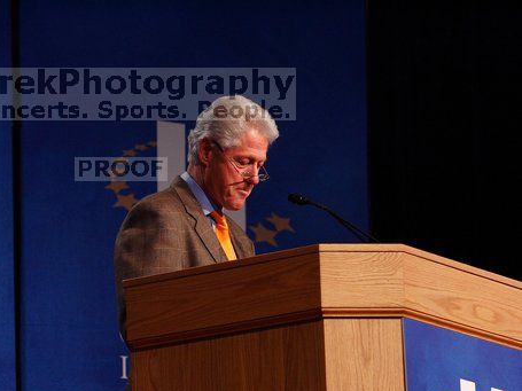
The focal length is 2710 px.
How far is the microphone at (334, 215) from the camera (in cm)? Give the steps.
Edge pixels: (288, 193), (377, 241)
Real size across the line of sight ≈ 24.3 cm
Size in the image = √((377 - 288)² + (241 - 193)²) = 101 px
Depth = focal length × real size / size in the image = 2710 × 24.3 / 101 = 652.0 cm
